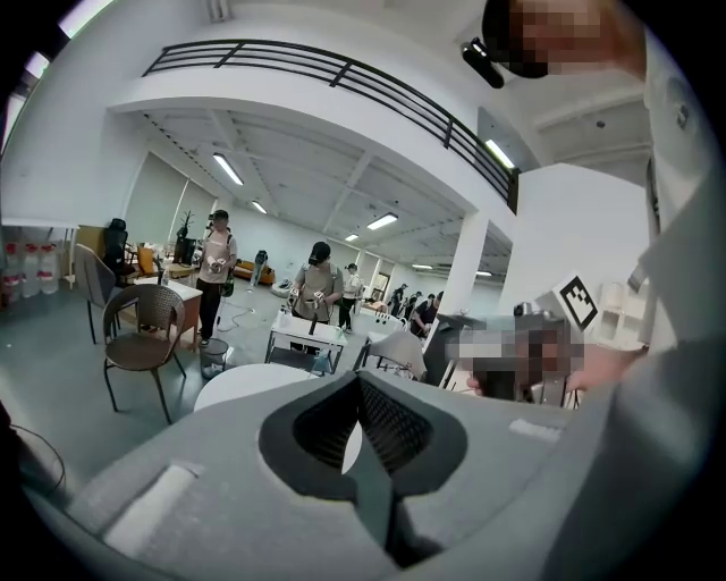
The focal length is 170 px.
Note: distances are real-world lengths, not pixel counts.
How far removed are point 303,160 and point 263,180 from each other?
6.159 ft

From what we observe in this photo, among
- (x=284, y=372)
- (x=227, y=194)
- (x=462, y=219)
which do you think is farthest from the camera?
(x=227, y=194)

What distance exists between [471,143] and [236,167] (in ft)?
14.865

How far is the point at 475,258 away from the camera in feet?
6.080

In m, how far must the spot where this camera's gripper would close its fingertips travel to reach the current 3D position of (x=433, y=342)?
1.547

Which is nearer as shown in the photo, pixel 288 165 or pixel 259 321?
pixel 288 165

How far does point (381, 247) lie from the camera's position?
481.6 centimetres

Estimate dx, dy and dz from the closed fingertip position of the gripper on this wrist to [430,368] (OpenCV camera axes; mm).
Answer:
(620, 661, 1249)

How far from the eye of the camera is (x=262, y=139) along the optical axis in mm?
1865

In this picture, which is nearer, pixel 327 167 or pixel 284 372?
pixel 284 372

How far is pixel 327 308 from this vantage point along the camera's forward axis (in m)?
1.886

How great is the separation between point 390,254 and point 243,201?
5026mm

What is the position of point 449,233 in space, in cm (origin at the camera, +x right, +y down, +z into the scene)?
(169.5, -101.1, 290.3)

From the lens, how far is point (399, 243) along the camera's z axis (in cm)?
451.3

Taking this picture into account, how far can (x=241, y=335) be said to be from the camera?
7.798 ft

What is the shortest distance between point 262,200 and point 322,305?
4720 mm

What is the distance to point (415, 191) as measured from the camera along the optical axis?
92.56 inches

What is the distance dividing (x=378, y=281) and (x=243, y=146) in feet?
14.737

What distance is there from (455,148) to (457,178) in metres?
0.692

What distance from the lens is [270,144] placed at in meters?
2.000

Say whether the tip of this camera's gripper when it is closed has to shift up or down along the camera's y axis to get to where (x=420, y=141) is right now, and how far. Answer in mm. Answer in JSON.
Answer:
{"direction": "up", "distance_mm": 1624}

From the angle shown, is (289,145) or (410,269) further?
(410,269)

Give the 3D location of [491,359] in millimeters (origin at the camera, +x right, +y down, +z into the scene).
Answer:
(142, 77, 149)

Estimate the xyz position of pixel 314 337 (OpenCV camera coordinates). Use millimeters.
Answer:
(-405, 462, 1504)

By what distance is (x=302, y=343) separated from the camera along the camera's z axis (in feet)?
4.863

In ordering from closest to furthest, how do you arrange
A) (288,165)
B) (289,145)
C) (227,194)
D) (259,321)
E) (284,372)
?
(284,372), (289,145), (288,165), (259,321), (227,194)

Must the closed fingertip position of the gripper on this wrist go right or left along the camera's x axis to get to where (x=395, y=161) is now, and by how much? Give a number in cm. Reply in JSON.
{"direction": "right", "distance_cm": 37.3}
